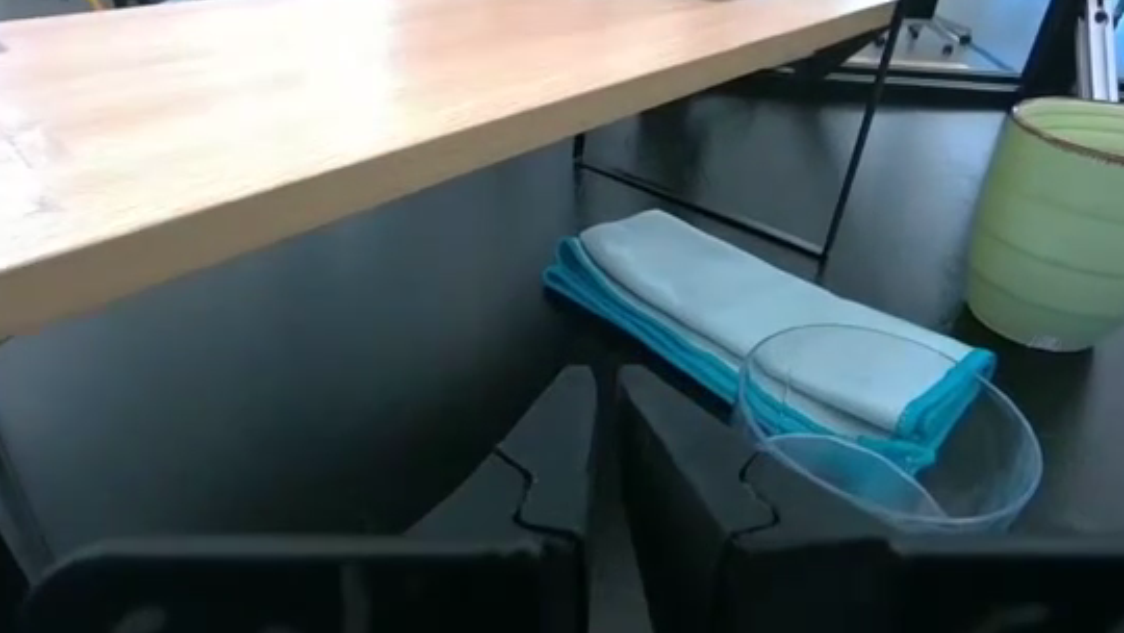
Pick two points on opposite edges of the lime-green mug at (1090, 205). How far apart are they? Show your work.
Physical span ~ 12.3 cm
Edges: (1076, 348), (1101, 102)
Span in pixels = sqrt((1101 - 1076)**2 + (348 - 102)**2) = 247 px
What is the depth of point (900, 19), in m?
0.333
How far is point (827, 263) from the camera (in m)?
0.399
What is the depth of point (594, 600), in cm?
21.7
